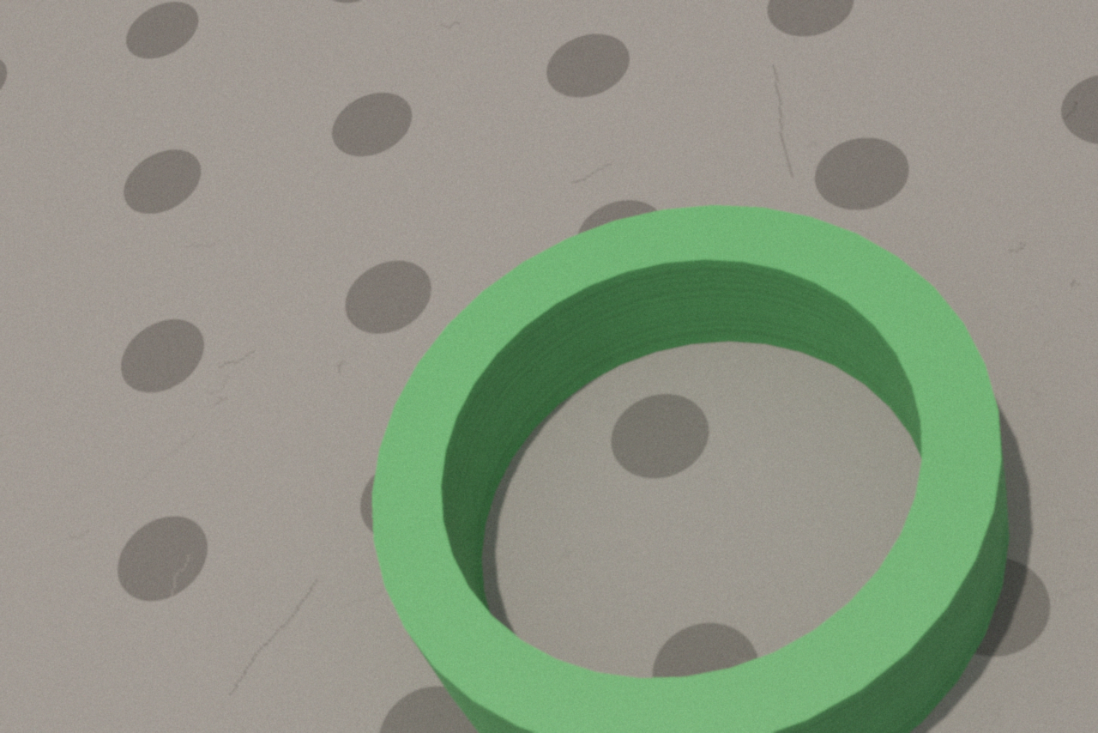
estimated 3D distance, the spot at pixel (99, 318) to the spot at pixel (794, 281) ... 0.145 meters.
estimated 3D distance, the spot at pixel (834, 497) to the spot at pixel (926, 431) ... 0.030 meters.
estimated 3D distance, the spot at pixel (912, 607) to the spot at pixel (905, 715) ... 0.020 meters.
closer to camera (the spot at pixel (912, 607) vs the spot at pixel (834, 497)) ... The spot at pixel (912, 607).
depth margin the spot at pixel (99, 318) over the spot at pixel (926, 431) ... 0.089 meters.
